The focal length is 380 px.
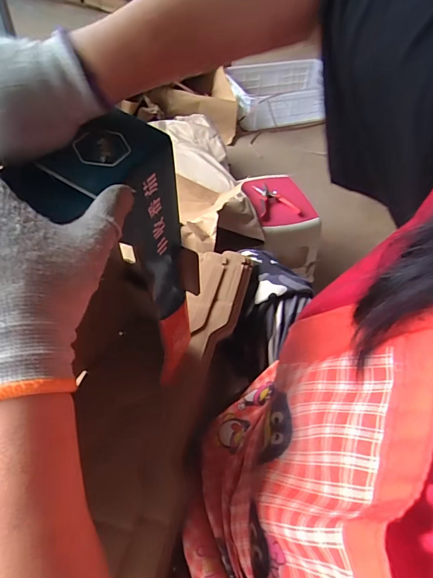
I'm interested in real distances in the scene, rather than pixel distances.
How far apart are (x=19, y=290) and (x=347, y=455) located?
0.178 meters

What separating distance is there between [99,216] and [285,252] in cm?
115.8

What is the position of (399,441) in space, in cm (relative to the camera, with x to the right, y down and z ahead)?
(8.6, 7.1, 17.7)

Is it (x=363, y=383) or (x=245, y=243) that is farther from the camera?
(x=245, y=243)

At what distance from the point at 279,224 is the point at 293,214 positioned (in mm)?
58

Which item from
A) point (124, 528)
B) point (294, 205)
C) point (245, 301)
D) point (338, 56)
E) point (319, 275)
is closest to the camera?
point (338, 56)

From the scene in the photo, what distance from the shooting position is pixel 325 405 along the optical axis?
0.218m

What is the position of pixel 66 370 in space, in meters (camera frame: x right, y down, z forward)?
(-0.072, 0.039, 0.180)

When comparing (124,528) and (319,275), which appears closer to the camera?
(124,528)

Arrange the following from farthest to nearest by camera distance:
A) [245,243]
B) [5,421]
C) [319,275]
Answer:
1. [319,275]
2. [245,243]
3. [5,421]

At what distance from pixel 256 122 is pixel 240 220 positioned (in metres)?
1.264

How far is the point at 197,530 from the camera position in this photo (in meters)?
0.393

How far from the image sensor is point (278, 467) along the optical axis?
0.235 meters

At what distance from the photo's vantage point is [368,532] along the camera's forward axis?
140 millimetres

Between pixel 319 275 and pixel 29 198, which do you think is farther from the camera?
pixel 319 275

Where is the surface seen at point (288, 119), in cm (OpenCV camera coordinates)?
(40.4, -94.3, 210.5)

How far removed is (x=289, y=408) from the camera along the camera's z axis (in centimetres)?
25.3

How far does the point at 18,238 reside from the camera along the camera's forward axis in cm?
18.6

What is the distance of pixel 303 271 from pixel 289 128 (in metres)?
1.224

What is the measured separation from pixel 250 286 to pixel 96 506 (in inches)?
14.73

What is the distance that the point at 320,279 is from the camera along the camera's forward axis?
1.363m

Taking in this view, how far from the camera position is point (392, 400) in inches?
7.65

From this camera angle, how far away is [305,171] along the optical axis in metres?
1.723
